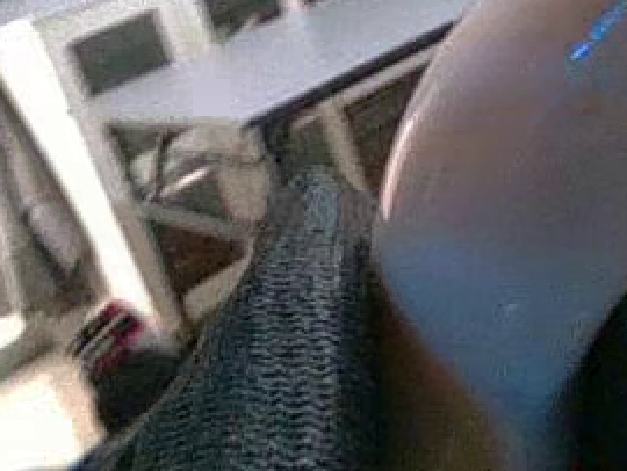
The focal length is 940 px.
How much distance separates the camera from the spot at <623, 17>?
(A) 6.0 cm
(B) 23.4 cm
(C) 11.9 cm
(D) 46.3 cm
A
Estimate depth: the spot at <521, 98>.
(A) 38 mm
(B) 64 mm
B
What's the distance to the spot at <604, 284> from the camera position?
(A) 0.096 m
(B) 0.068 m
B
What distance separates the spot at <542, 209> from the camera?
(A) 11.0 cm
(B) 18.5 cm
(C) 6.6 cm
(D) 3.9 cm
C
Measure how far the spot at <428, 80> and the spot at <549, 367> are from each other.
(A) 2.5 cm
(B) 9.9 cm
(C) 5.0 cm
A
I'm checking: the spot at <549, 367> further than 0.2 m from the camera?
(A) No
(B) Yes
A
